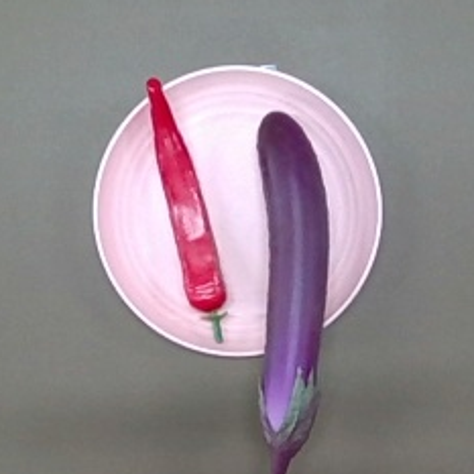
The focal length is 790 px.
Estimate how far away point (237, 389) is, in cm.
58.4
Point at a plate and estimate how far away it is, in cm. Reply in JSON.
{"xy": [220, 104], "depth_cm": 54.9}
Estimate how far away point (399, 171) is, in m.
0.567
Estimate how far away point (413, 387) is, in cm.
58.3
